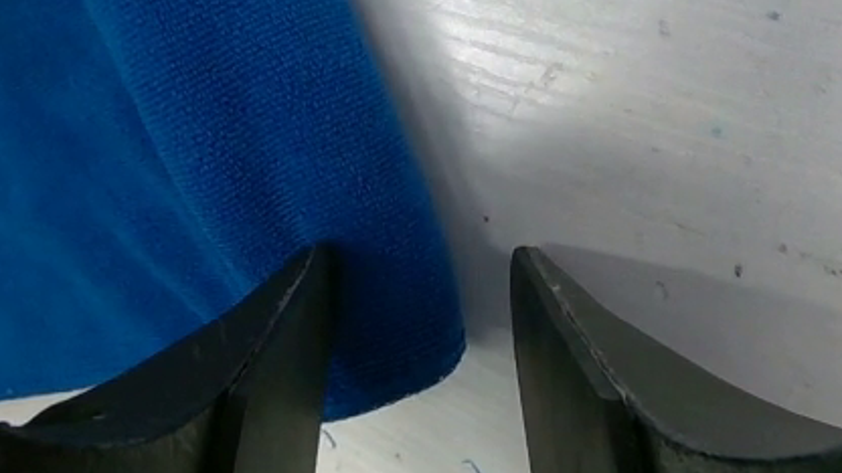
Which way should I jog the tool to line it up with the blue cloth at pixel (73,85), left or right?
left
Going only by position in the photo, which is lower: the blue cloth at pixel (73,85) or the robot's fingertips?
the robot's fingertips
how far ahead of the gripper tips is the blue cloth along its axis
about 4.8 cm
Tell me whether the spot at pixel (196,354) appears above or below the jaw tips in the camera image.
below
